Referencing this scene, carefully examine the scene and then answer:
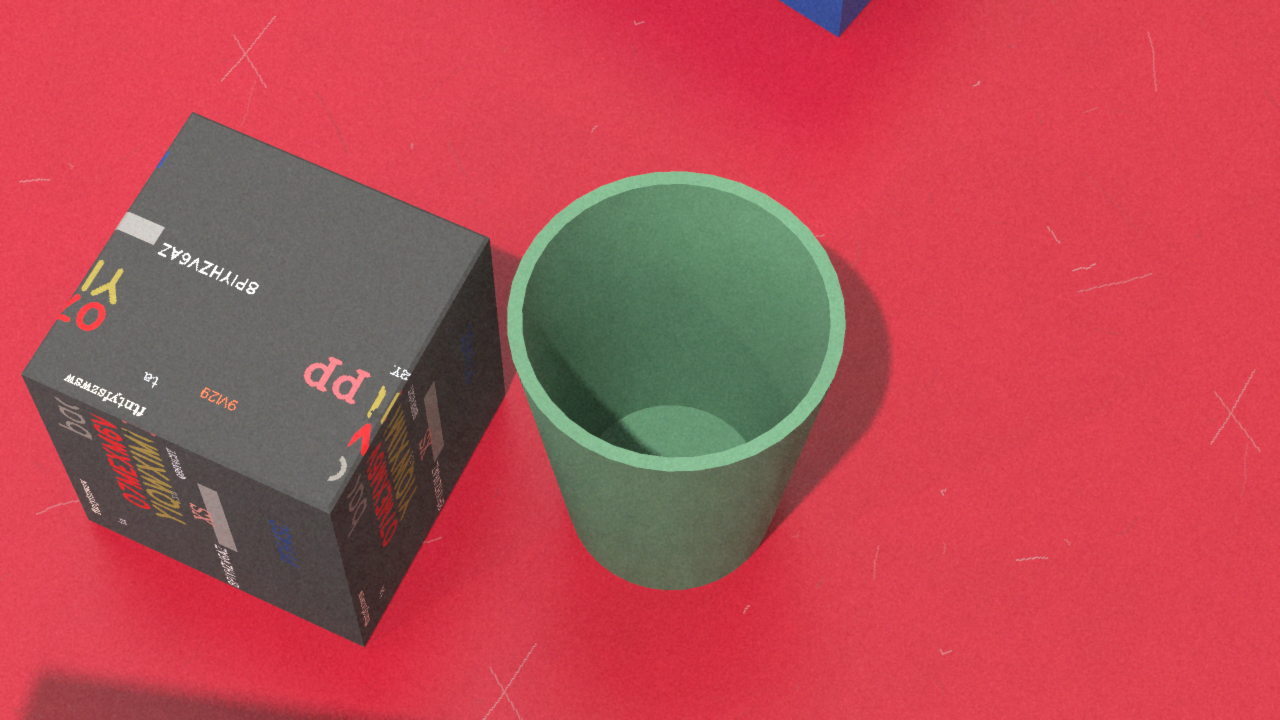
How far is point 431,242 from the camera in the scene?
1.811 feet

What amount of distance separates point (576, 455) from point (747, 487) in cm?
3.6

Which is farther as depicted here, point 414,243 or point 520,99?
point 520,99

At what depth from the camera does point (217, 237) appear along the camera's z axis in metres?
0.552

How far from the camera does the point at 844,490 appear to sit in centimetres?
61.0

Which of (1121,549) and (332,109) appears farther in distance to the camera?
(332,109)

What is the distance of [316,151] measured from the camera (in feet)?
2.135

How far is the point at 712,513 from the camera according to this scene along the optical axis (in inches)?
21.51

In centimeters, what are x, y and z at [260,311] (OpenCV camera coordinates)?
(-7.8, -1.0, 54.5)

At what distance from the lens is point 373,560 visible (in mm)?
570

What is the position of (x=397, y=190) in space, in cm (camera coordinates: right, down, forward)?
(-5.9, -4.1, 64.6)

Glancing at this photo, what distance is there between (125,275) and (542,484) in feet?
0.375

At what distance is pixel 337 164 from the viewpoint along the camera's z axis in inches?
25.56

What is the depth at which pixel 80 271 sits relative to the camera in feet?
2.086

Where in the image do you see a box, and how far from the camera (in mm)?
(274,375), 538 mm

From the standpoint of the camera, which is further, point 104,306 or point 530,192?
point 530,192

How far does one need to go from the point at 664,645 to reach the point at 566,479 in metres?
0.058

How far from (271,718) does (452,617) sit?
0.046 metres
